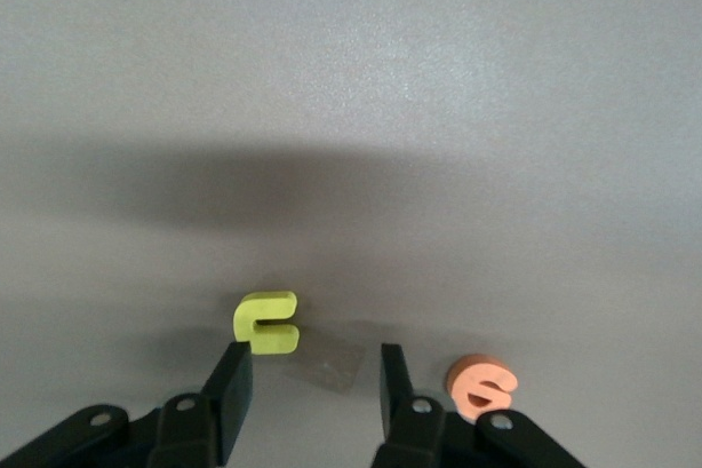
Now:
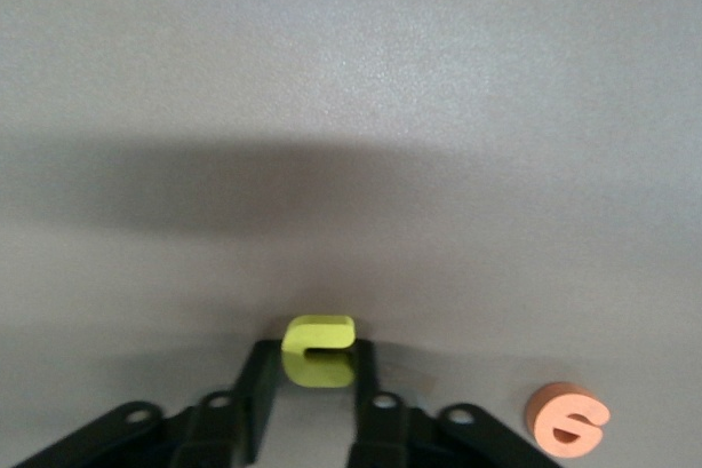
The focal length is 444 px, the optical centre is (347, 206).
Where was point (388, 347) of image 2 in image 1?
[327, 319]
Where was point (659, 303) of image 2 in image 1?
[560, 288]
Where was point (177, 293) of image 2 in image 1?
[154, 272]
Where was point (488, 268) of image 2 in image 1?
[413, 255]
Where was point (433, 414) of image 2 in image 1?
[369, 380]
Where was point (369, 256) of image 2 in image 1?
[313, 244]
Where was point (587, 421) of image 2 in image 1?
[497, 388]
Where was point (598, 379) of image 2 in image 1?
[510, 352]
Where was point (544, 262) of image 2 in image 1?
[461, 251]
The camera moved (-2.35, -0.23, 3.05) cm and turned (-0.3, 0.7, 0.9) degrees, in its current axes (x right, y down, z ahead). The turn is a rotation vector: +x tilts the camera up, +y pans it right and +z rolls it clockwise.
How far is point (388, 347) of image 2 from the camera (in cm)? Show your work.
In image 1: (327, 319)
Lens distortion: small
Corrected for the turn = (327, 319) rotated by (0.3, -0.7, -0.9) degrees = (323, 317)
Disparity in x = 323 - 388 = -65 px
Pixels from centre = 323 - 347 = -24 px
Depth = (focal length * move right - pixels from centre * move ahead) / disparity = (444 * (-2.35) - (-24) * 3.05) / (-65) = (-1043.4 - (-73.2)) / (-65) = -970.2 / (-65) = 14.9 cm
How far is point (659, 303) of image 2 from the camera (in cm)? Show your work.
In image 1: (560, 288)
Lens distortion: small
Corrected for the turn = (560, 288) rotated by (0.3, -0.7, -0.9) degrees = (554, 282)
Disparity in x = 554 - 659 = -105 px
Pixels from centre = 554 - 347 = 207 px
Depth = (focal length * move right - pixels from centre * move ahead) / disparity = (444 * (-2.35) - 207 * 3.05) / (-105) = (-1043.4 - 631.35) / (-105) = -1674.75 / (-105) = 15.9 cm
